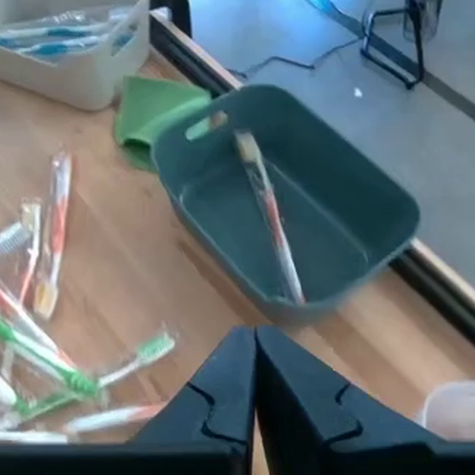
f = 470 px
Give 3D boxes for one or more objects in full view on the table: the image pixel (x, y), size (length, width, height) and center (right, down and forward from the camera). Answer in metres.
- dark green plastic bin: [345, 217]; [0.206, 0.149, 0.071]; [0.033, -0.024, 0.413] m

